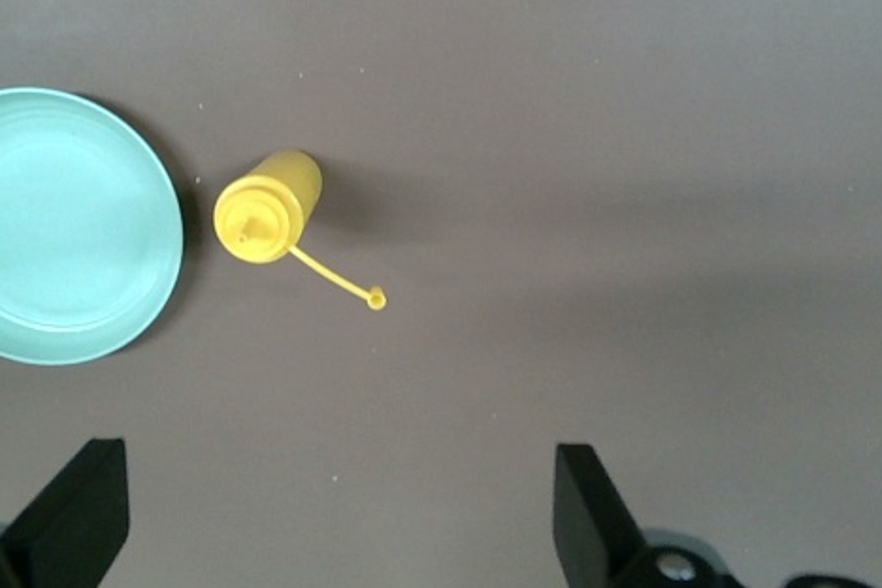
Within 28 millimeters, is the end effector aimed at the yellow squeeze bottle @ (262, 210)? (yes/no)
No
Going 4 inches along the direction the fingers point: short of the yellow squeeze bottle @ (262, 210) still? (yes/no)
Yes
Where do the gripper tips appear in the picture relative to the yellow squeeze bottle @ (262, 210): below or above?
Below
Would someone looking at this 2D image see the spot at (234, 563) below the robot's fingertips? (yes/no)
Yes
